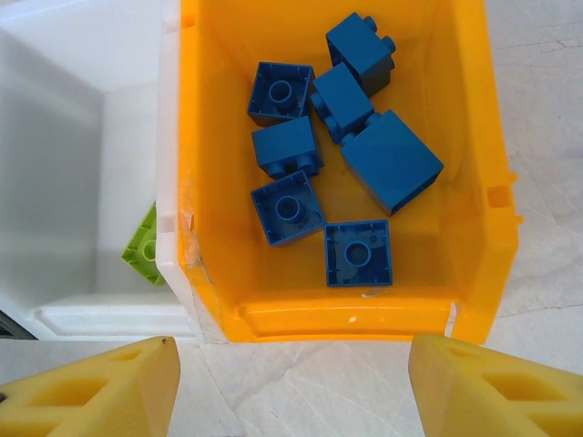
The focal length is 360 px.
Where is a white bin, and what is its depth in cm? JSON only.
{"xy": [92, 310], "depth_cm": 18.9}
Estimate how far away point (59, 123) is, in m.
0.221
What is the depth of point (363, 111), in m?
0.176
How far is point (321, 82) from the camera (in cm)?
18.4
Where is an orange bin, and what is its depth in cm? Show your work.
Pixel: (478, 182)
Endpoints: (178, 172), (511, 172)
Size in pixels = 511 - 178 = 333 px
Real size ≈ 12.2 cm
Depth = focal length · real size / size in pixels = 360 · 12.2 / 333 = 13.2 cm
